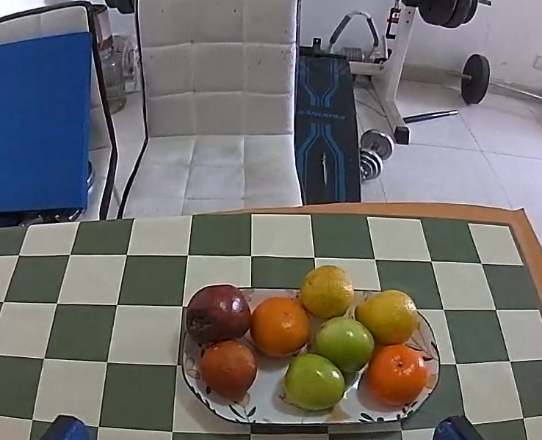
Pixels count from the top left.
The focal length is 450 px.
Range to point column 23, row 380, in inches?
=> Looks like 17.0 in.
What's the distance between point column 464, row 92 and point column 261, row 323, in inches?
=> The distance is about 91.3 in.
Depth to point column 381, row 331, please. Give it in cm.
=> Close to 44.8 cm.
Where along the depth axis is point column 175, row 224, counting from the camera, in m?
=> Around 0.596 m.
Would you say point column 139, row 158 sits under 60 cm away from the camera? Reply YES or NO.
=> NO
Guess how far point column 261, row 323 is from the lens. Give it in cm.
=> 44.6 cm or so.
